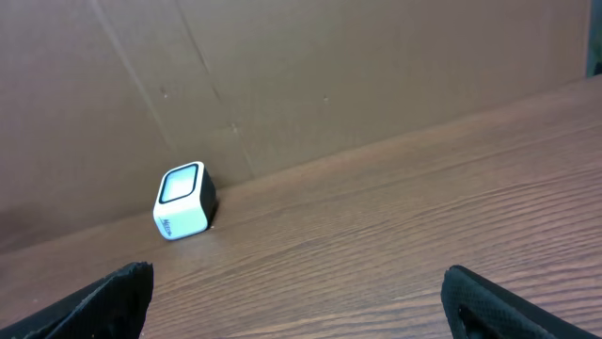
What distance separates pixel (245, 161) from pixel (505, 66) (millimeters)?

525

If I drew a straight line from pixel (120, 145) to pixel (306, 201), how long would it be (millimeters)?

422

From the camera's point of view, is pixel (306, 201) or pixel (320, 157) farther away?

pixel (320, 157)

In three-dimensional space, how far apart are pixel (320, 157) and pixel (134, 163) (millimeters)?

398

